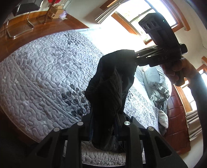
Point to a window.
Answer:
[139,16]

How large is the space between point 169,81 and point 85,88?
1344 millimetres

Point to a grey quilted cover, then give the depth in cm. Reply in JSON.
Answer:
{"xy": [42, 72], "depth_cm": 22.6}

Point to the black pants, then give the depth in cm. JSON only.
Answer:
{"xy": [109, 87], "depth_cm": 9.7}

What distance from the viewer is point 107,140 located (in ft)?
0.349

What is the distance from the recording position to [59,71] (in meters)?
0.284

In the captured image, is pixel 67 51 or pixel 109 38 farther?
pixel 109 38

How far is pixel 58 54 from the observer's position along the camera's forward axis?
12.41 inches

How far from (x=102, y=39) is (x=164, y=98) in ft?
4.612

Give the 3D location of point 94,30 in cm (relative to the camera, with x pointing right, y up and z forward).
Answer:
(-11.8, 76.3, 86.0)

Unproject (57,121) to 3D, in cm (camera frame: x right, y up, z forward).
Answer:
(-14.6, -10.7, 20.6)

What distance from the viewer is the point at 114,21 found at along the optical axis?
4.691 ft

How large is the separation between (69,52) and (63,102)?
28.6 cm

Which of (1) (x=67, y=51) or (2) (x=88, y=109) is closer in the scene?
(2) (x=88, y=109)

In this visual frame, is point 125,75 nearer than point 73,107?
Yes

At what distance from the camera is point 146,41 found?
64.85 inches

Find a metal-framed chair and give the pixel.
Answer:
(25, 8)

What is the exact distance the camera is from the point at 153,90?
1.082 m

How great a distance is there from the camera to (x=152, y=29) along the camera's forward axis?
11.6 cm

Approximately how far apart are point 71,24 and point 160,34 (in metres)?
2.255

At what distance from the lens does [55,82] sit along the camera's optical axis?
0.834 feet

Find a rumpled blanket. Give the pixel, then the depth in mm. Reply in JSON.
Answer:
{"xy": [157, 84], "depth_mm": 1011}
